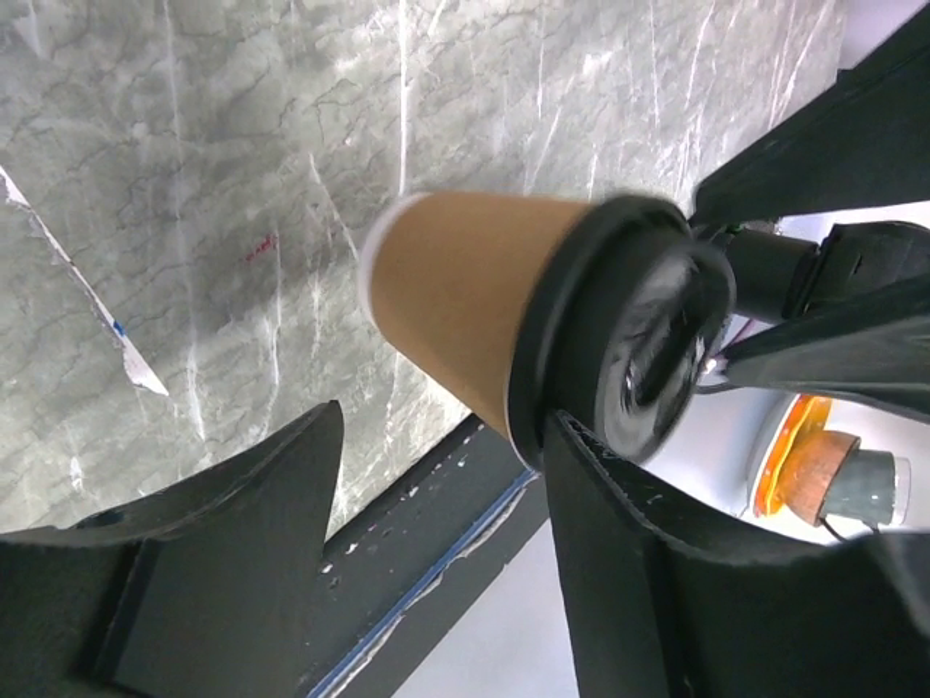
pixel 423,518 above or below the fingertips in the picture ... below
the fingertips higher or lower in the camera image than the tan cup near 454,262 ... lower
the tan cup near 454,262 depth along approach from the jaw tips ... 0.046 metres
